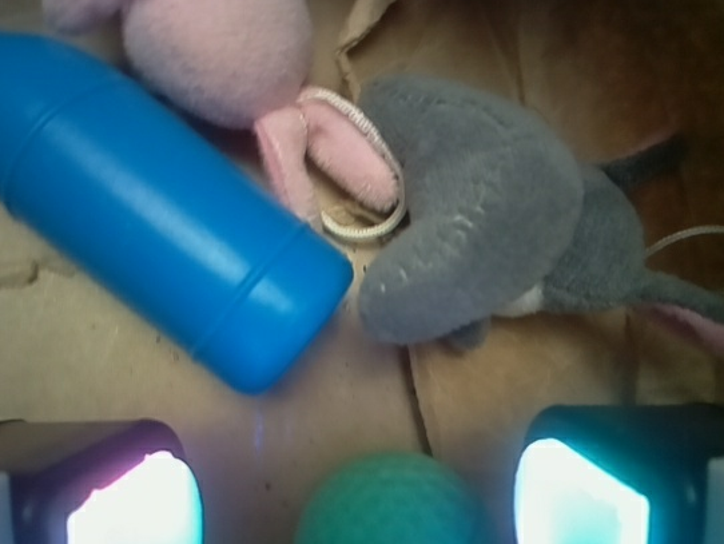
Which one is less deep in the scene, the grey plush seen at (496, 234) or the spot at pixel (528, 412)?
=> the grey plush seen at (496, 234)
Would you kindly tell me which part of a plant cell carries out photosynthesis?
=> The chloroplast
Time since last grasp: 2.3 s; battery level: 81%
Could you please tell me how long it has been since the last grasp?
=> It has been 2.3 seconds since the last grasp.
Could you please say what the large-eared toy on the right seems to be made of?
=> Soft plush fabric
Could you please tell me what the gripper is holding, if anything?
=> Nothing appears to be held.
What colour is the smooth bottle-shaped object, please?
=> Blue
From where this photo was taken, how far away is the spot at pixel (48, 197)?
=> roughly 67 mm
